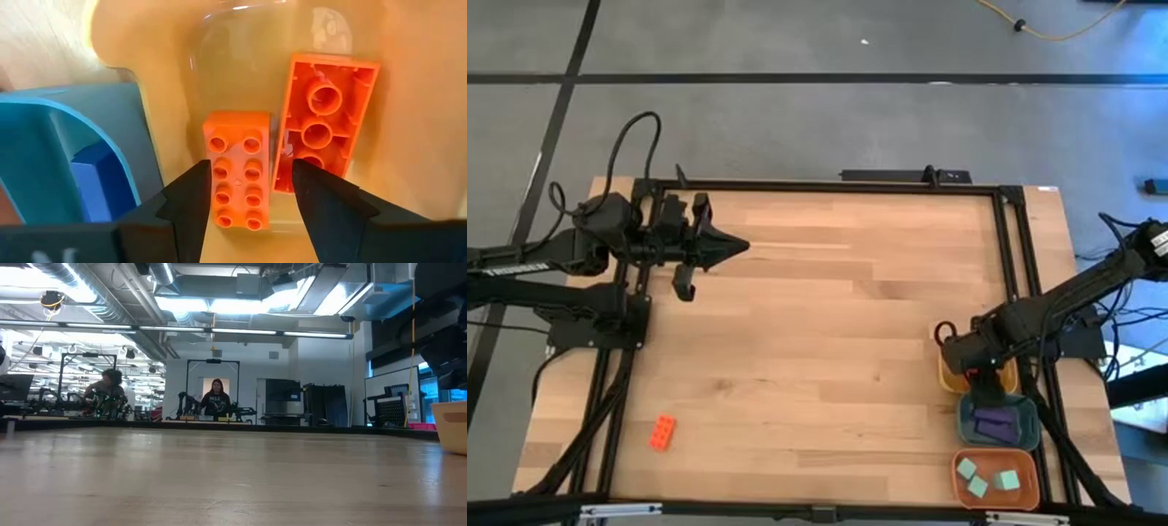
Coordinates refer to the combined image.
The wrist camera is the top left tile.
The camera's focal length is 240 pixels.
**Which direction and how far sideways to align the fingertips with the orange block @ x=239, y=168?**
0.8 centimetres to the left

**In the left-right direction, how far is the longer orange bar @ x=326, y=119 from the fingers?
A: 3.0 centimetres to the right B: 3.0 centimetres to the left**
A

